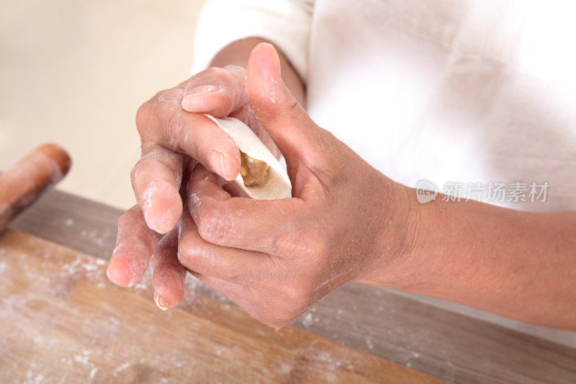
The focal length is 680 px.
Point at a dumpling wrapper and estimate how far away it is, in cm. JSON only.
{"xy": [258, 153], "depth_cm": 35.3}
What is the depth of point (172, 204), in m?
0.310
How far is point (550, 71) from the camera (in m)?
0.425
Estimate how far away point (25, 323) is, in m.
0.444
